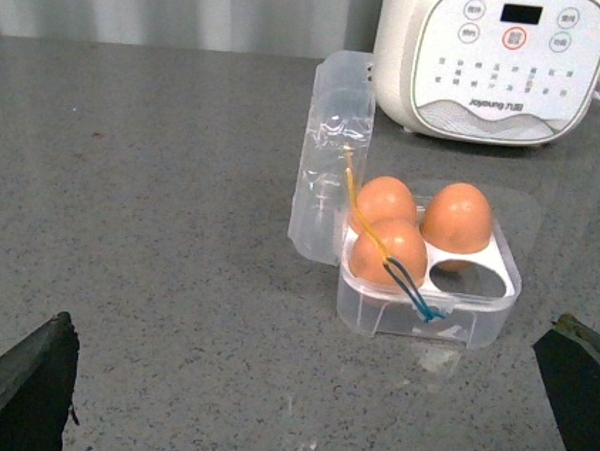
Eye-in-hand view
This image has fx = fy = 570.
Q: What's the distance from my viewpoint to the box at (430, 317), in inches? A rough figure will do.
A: 12 in.
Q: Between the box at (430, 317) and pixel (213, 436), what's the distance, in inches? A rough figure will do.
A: 5 in.
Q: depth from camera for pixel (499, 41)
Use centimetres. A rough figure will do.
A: 49 cm.
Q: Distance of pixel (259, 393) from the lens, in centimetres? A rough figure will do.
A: 29 cm.
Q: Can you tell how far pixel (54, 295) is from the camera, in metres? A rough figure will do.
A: 0.34 m.
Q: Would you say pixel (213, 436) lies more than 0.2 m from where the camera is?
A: Yep.
